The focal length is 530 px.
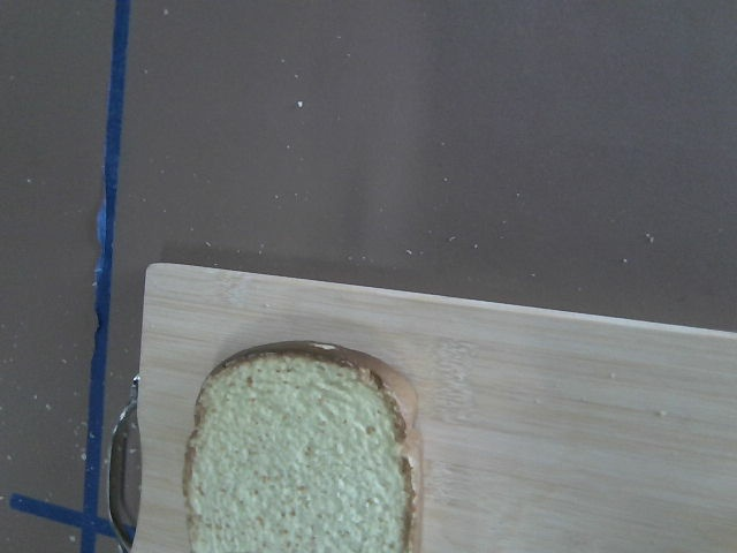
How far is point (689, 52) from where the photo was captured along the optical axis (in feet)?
0.745

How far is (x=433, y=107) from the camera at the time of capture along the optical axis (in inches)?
10.03

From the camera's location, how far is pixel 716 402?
0.220 metres

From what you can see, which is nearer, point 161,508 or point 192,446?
point 192,446

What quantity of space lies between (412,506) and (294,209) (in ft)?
0.501

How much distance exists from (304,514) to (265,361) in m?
0.073

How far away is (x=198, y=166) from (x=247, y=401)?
0.128 meters

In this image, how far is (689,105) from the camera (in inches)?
8.99

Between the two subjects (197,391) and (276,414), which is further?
(197,391)

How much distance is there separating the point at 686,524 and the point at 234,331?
0.222 meters

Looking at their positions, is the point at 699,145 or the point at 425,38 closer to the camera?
the point at 699,145

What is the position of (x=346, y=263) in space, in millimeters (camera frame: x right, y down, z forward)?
(-12, -6, 270)

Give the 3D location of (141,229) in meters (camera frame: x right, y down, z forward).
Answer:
(-0.128, -0.025, 0.297)

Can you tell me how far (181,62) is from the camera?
28.6cm

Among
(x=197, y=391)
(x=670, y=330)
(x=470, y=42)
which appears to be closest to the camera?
(x=670, y=330)

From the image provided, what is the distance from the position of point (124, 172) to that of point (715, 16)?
297mm

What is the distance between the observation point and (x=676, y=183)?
9.10 inches

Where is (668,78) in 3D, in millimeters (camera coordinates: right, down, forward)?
(129, -85, 230)

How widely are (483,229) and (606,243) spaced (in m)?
0.055

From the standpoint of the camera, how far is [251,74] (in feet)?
0.906

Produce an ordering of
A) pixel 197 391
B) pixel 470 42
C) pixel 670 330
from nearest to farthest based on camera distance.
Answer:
pixel 670 330
pixel 470 42
pixel 197 391

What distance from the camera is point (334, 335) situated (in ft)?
0.847

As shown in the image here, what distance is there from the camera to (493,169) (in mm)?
249
